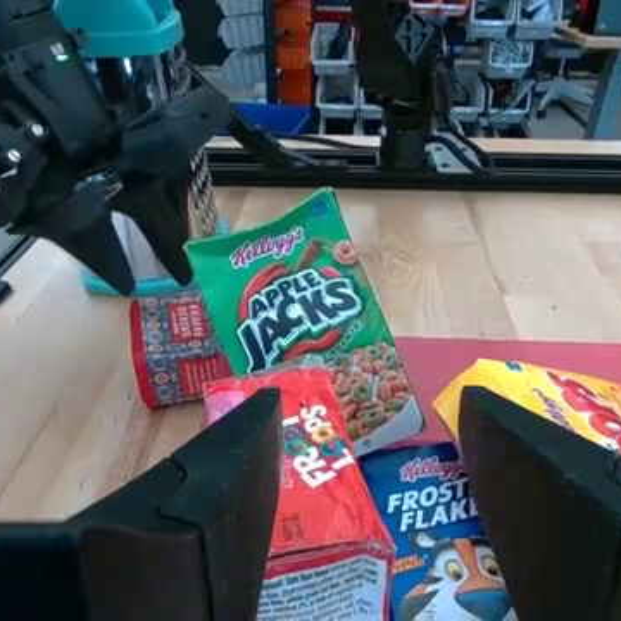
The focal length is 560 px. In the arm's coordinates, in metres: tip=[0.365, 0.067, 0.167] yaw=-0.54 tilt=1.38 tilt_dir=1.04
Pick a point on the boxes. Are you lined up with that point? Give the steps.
Boxes: pixel (452, 501)
Spot straight below the gripper: (361, 596)
Offset right in the image ~ 0.046 m
Offset up in the image ~ 0.081 m
Image right, in the arm's axes = (cos(yaw), sin(yaw)) = (cos(-0.54), sin(-0.54)) = (0.858, -0.514)
Image up, in the arm's axes = (-sin(yaw), cos(yaw)) = (0.514, 0.858)
Move = offset right * image right + offset up * image up = 0.046 * (0.858, -0.514) + 0.081 * (0.514, 0.858) = (0.081, 0.046) m
New position = tip + move = (0.365, 0.067) + (0.081, 0.046) = (0.446, 0.113) m
Distance to move = sqrt(0.081**2 + 0.046**2) = 0.093 m
Lined up (within 0.02 m)? 0.093 >= 0.02, so no
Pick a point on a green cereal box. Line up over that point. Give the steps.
Green cereal box: pixel (299, 319)
Spot straight below the gripper: (361, 596)
Offset right in the image ~ -0.019 m
Offset up in the image ~ 0.129 m
Image right, in the arm's axes = (cos(yaw), sin(yaw)) = (cos(-0.54), sin(-0.54)) = (0.858, -0.514)
Image up, in the arm's axes = (-sin(yaw), cos(yaw)) = (0.514, 0.858)
Move = offset right * image right + offset up * image up = -0.019 * (0.858, -0.514) + 0.129 * (0.514, 0.858) = (0.050, 0.120) m
New position = tip + move = (0.365, 0.067) + (0.050, 0.120) = (0.415, 0.187) m
Distance to move = sqrt(0.050**2 + 0.120**2) = 0.130 m
Lined up to begin with (within 0.02 m)? 0.130 >= 0.02, so no
